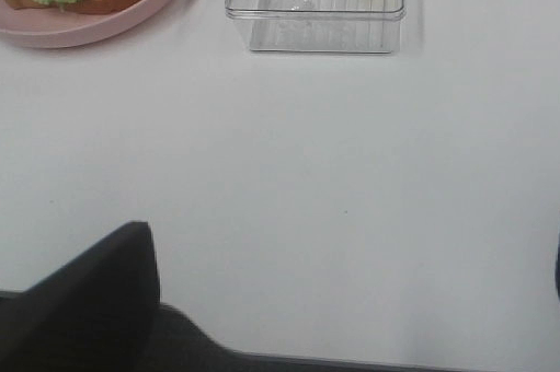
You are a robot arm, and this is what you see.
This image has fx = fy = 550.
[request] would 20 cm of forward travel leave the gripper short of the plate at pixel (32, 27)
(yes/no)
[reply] Yes.
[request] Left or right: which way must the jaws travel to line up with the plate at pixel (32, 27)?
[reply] Left.
